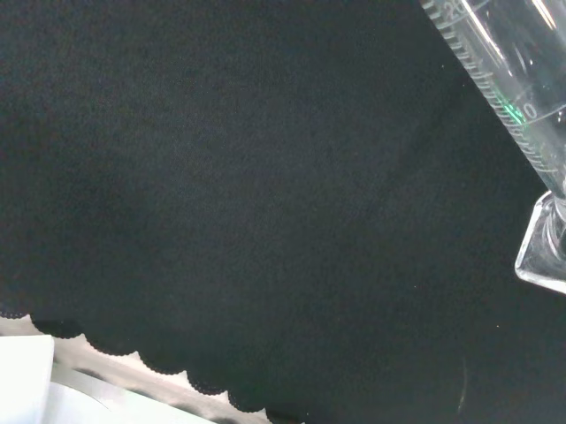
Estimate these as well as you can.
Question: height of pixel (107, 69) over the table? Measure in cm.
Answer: 0.0 centimetres

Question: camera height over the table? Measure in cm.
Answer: 30.0 centimetres

